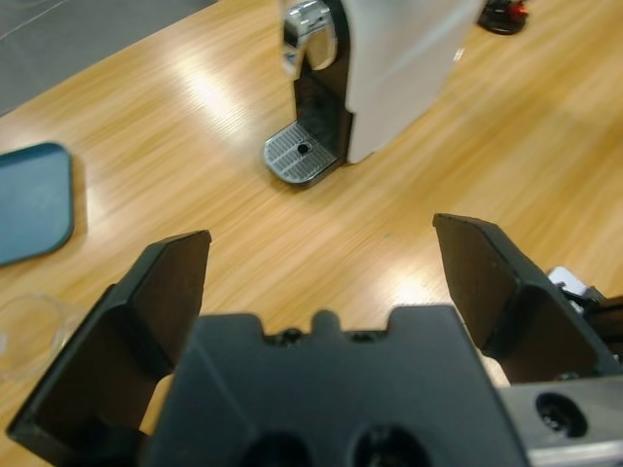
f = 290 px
Please compute the straight-line distance between the machine at pixel column 389, row 68 and point column 57, row 154. No need to be exact.
447 mm
i need the depth for point column 134, row 322
No need to be exact.
76 mm
how far away is the machine at pixel column 389, row 68 from the camera in this shot
No need to be exact.
288 mm
Which of point column 215, row 175 or point column 546, row 105 is the shorter distance from the camera?
Point column 215, row 175
How much distance lies between the cup at pixel column 24, row 332 and point column 9, row 158, point to point? No need to be exact.
251 mm
